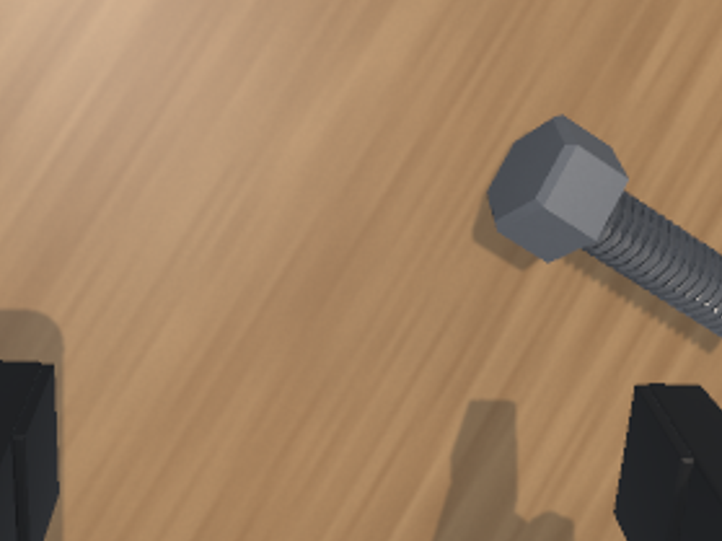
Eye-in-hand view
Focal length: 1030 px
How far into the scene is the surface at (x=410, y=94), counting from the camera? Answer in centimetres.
Estimated at 16.7 cm.
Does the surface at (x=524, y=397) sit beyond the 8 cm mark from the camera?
yes
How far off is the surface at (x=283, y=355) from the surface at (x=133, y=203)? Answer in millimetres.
Estimated: 34 mm.
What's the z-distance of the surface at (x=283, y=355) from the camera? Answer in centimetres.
Around 16.6 cm.
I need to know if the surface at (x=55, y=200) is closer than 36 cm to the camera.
yes
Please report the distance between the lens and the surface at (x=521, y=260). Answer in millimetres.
It's about 177 mm away.
